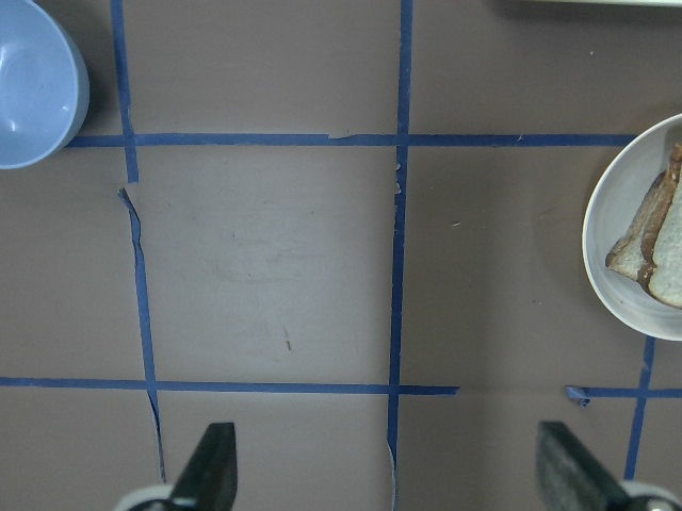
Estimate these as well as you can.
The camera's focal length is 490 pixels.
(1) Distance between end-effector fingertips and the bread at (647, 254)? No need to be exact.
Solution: Approx. 15 inches
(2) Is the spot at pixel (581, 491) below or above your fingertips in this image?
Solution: Below
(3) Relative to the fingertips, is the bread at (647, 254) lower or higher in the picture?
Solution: Higher
